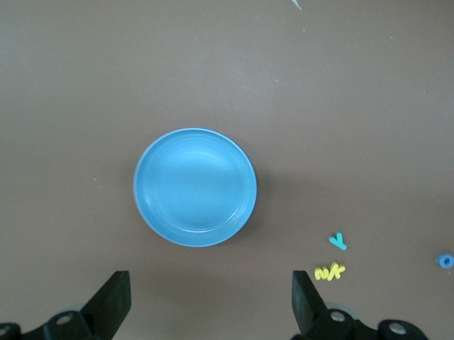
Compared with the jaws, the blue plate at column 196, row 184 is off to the left.
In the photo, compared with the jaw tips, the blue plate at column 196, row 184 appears higher.
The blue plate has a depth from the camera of 0.463 m.
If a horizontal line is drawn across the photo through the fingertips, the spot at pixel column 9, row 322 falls below it.
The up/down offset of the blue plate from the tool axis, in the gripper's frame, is 0.017 m up.
